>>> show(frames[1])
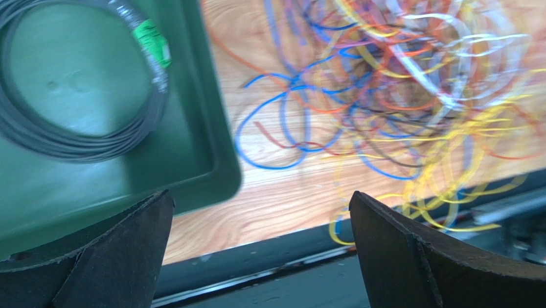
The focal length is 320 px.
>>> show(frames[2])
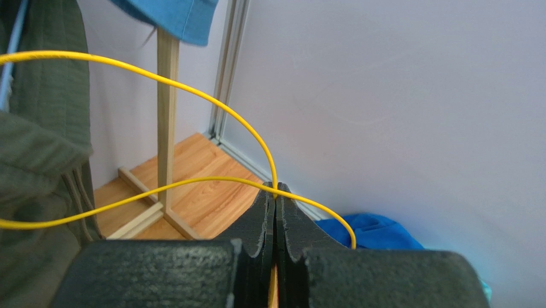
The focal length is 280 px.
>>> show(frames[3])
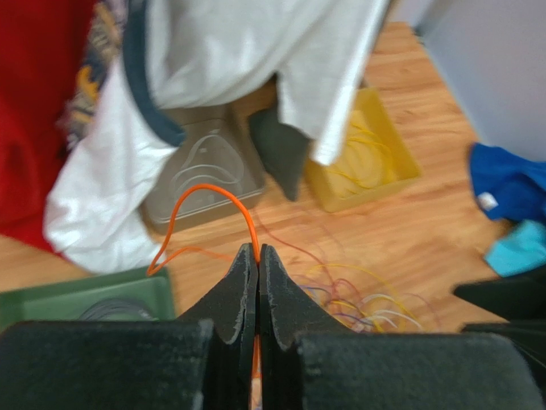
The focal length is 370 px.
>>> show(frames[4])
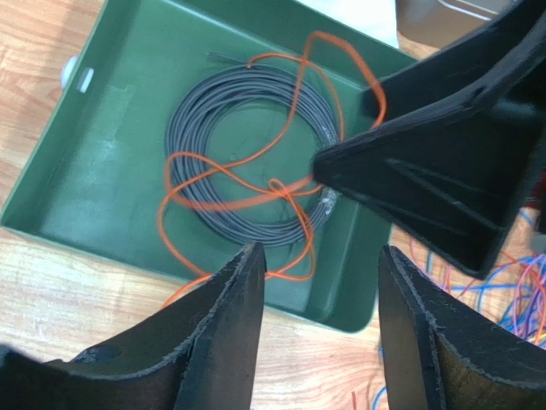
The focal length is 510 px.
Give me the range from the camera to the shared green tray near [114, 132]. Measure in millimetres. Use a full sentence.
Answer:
The camera sees the shared green tray near [114, 132] at a depth of 330mm.
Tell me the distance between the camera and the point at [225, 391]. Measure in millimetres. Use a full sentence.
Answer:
The depth of the point at [225, 391] is 90mm.
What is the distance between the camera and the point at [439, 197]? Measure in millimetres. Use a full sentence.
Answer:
The scene depth at the point at [439, 197] is 179mm.
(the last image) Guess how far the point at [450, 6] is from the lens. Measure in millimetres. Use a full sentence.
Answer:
The distance from the camera to the point at [450, 6] is 360mm.
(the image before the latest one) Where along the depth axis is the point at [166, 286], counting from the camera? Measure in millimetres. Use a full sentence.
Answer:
From where the picture was taken, the point at [166, 286] is about 518mm away.
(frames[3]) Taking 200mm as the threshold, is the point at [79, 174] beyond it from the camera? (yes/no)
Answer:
yes
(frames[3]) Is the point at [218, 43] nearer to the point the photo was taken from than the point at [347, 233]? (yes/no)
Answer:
yes
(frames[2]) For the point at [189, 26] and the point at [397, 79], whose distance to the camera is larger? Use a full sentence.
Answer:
From the camera's viewpoint, the farther of the point at [189, 26] and the point at [397, 79] is the point at [397, 79].
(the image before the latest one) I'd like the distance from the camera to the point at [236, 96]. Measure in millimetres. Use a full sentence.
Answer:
From the look of it, the point at [236, 96] is 504mm from the camera.
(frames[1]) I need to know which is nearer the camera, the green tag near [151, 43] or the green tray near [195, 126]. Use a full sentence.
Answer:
When the green tag near [151, 43] and the green tray near [195, 126] are compared by distance to the camera, the closer is the green tag.
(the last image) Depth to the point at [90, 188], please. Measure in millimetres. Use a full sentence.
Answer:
The scene depth at the point at [90, 188] is 321mm.
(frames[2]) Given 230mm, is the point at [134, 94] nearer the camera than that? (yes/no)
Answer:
no
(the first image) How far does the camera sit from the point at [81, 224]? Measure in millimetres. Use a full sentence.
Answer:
The distance from the camera to the point at [81, 224] comes out to 214mm.
